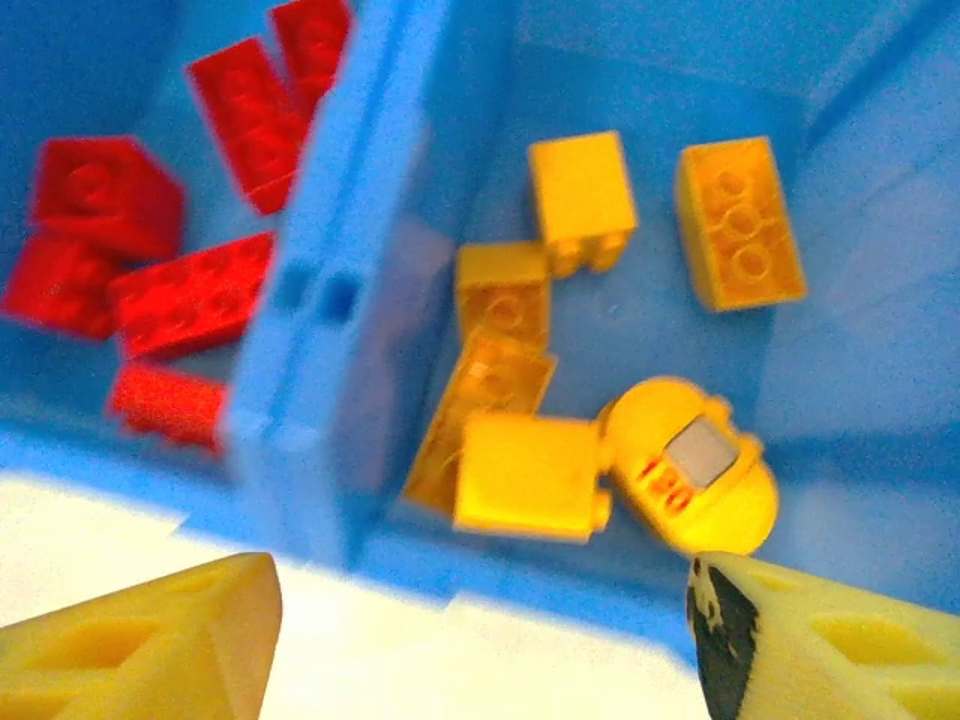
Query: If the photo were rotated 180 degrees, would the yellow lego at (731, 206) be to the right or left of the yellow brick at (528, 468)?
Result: Left
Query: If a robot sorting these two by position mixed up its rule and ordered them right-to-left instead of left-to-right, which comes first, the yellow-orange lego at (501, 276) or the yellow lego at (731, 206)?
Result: The yellow lego
